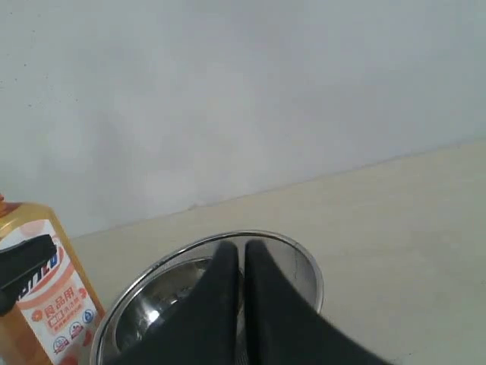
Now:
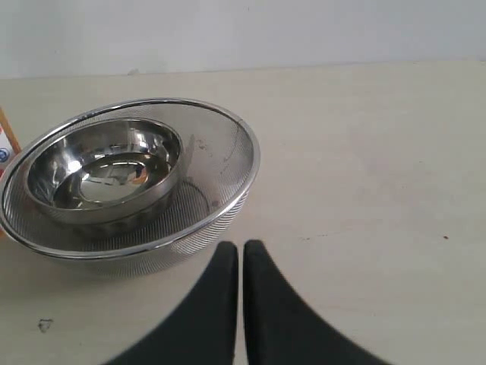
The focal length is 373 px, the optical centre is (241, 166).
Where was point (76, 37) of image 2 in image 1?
[142, 188]
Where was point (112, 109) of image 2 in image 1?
[180, 252]
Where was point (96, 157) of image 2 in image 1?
[171, 303]
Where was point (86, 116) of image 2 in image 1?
[158, 264]
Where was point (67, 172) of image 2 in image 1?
[148, 323]
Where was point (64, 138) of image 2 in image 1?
[141, 290]
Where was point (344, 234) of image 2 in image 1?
[432, 351]
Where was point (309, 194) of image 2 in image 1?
[384, 308]
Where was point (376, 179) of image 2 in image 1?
[451, 280]
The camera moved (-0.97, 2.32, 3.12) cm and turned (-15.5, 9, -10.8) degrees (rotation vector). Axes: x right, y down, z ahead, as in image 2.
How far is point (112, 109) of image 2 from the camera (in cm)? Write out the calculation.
Match in image 1: (180, 252)
Lens distortion: small
Without the rotation = (180, 252) rotated by (15.5, -9, 10.8) degrees = (114, 133)
Shift in y = 133 − 109 = 24 px
Pixels from centre = 133 − 166 = -33 px
Depth = (focal length × move down − pixels from centre × move ahead) / shift = (373 × 2.32 − (-33) × 3.12) / 24 = (865.36 − (-102.96)) / 24 = 968.32 / 24 = 40.3 cm
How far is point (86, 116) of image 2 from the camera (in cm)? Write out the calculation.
Match in image 1: (158, 264)
Lens distortion: small
Without the rotation = (158, 264) rotated by (15.5, -9, 10.8) degrees = (89, 140)
Shift in y = 140 − 116 = 24 px
Pixels from centre = 140 − 166 = -26 px
Depth = (focal length × move down − pixels from centre × move ahead) / shift = (373 × 2.32 − (-26) × 3.12) / 24 = (865.36 − (-81.12)) / 24 = 946.48 / 24 = 39.4 cm
